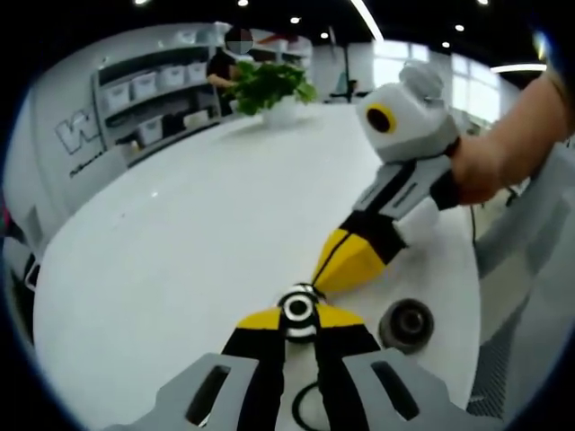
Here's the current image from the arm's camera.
Q: Between pixel 161,139 and pixel 344,86, what's the distance? (in cm) Reply in plain English.
A: It's about 202 centimetres.
Q: I want the one farther from the camera, pixel 303,78 or pixel 344,86. Reply in plain English.
A: The farther one is pixel 344,86.
Q: So how far away from us is pixel 161,139 in this picture? (in cm) Reply in plain English.
A: Close to 158 centimetres.
Q: Which lies at a shorter distance from the camera: pixel 325,279 or pixel 316,250? Reply in plain English.
A: Pixel 325,279 sits closer.
Q: I'm checking: pixel 189,276 further than 8.1 centimetres from the camera?
A: Yes
Q: Along the viewing direction, how far away is pixel 206,252? (in cm) Reply in plain English.
A: It's roughly 20 centimetres from the lens.
